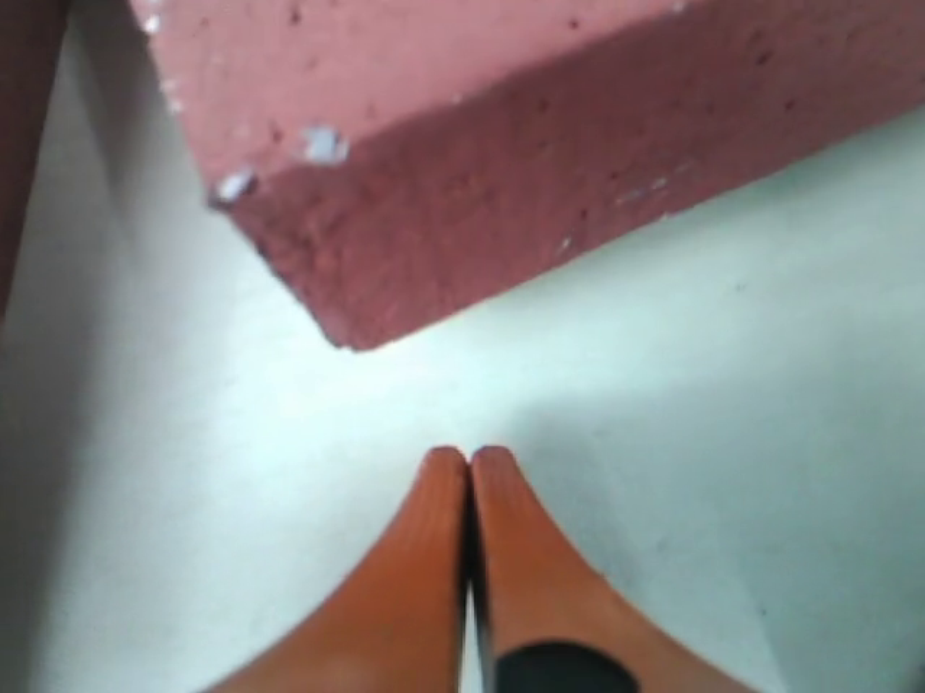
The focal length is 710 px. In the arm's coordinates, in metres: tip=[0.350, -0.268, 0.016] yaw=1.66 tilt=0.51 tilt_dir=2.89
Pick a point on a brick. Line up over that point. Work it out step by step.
Brick: pixel (31, 22)
Where the gripper would land: (448, 487)
Offset right in the image ≈ -0.081 m
Offset up in the image ≈ 0.088 m
Image right, in the arm's axes = (cos(yaw), sin(yaw)) = (cos(1.66), sin(1.66)) = (-0.089, 0.996)
Image up, in the arm's axes = (-sin(yaw), cos(yaw)) = (-0.996, -0.089)
Move = offset right · image right + offset up · image up = -0.081 · (-0.089, 0.996) + 0.088 · (-0.996, -0.089) = (-0.080, -0.089) m
New position = tip + move = (0.350, -0.268) + (-0.080, -0.089) = (0.270, -0.357) m
Length of the move = √((-0.080)² + (-0.089)²) = 0.120 m
Lined up before moving (within 0.02 m)? 0.120 ≥ 0.02, so no
